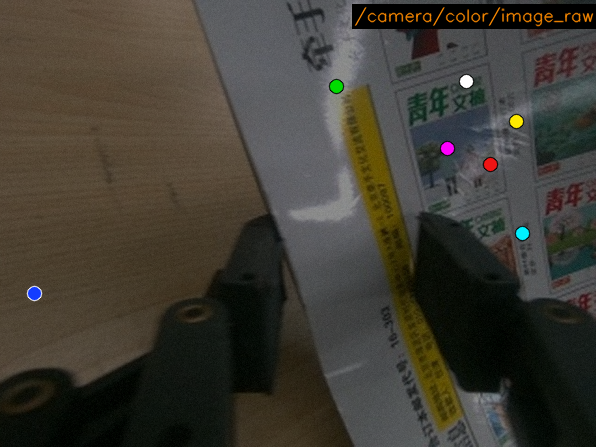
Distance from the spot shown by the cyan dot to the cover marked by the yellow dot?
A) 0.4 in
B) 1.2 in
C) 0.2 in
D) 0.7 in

B

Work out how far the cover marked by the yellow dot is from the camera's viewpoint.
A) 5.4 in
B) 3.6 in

B

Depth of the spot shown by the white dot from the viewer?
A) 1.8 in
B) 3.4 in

B

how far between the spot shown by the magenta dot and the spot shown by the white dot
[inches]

0.6 in

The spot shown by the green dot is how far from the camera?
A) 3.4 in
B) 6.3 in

A

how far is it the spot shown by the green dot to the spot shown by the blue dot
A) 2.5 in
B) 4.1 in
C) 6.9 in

B

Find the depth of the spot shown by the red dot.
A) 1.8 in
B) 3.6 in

B

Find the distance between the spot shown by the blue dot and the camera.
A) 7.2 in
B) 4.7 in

B

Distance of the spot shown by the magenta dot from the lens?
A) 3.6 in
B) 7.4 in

A

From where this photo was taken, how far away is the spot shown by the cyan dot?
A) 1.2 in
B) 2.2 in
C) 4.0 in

C

